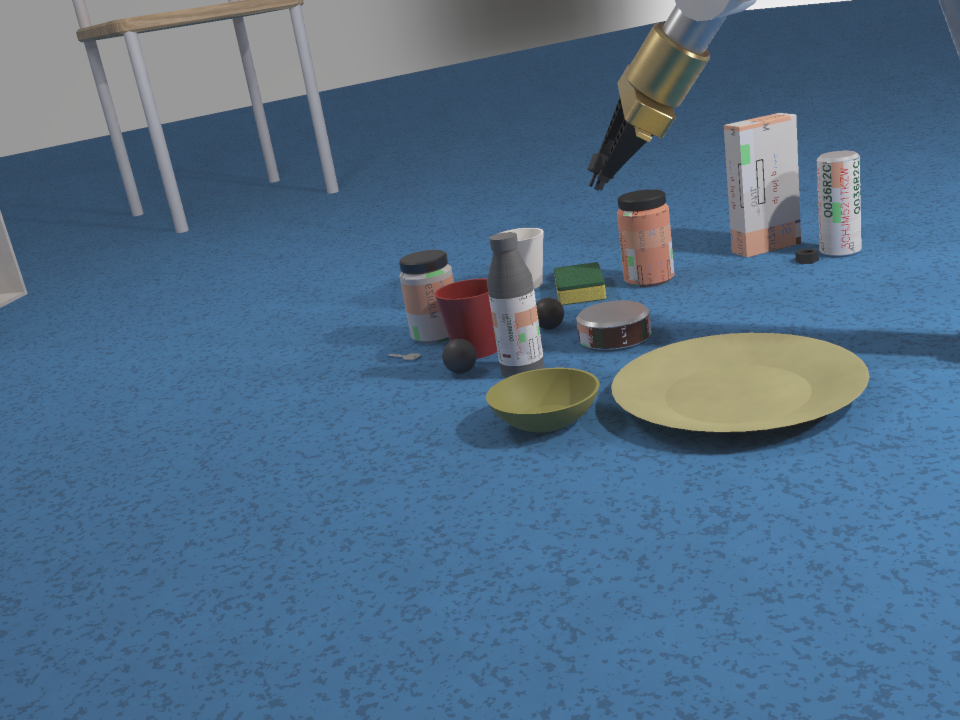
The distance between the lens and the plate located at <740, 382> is 987 mm.
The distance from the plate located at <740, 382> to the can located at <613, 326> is 180 mm.
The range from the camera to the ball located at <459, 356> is 1115 mm.
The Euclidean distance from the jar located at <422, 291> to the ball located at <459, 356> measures 141 mm.
